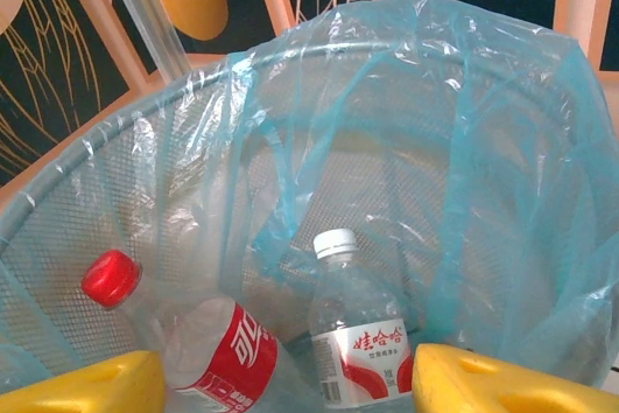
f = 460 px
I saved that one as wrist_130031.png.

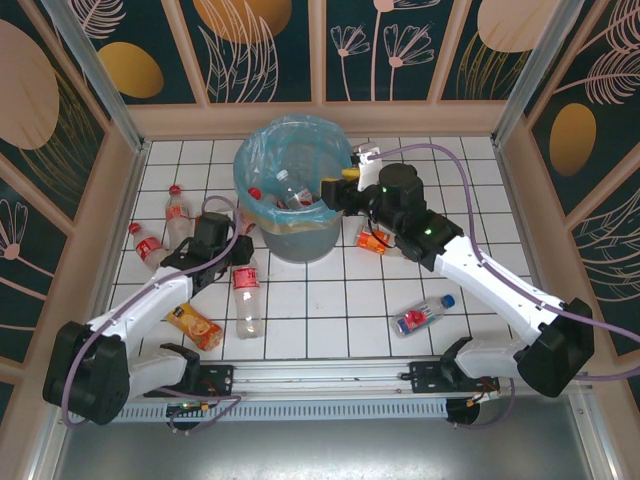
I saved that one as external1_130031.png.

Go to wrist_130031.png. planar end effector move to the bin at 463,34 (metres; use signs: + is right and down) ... 0.081, -0.048
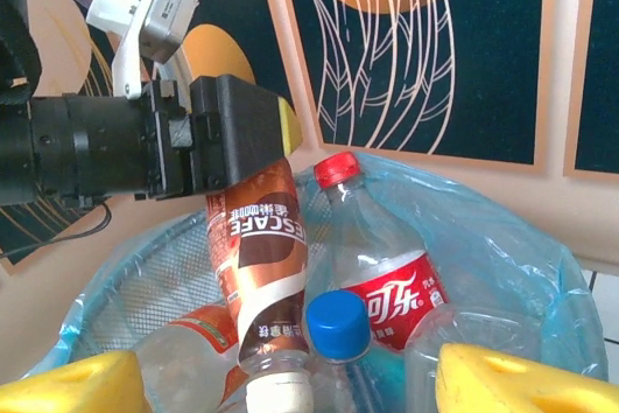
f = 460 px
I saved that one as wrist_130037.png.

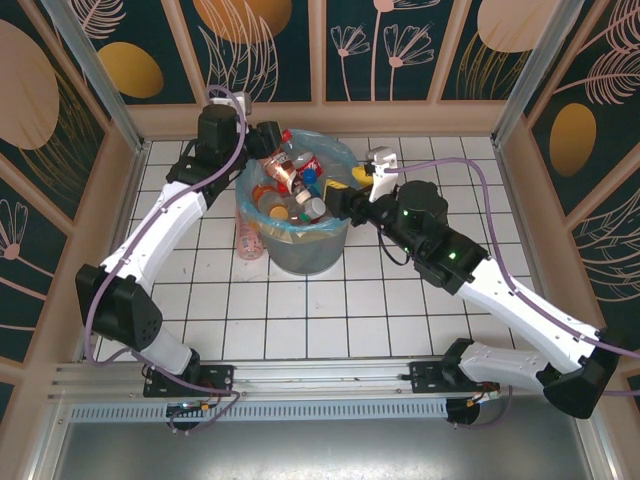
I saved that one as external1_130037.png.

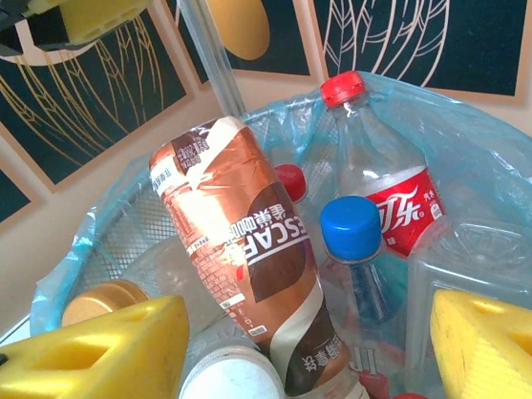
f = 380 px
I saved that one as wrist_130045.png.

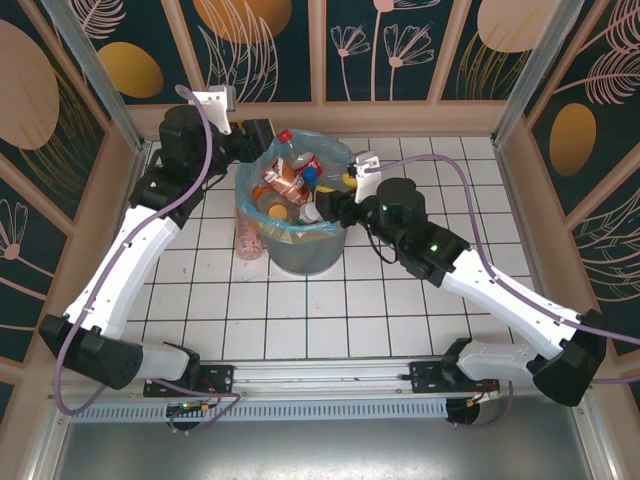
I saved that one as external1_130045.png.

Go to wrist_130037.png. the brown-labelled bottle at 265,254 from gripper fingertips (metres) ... 0.151
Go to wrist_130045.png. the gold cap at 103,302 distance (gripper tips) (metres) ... 0.113
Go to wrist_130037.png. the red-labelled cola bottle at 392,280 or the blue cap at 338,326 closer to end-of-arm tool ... blue cap
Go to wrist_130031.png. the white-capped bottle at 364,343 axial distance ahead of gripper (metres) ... 0.160
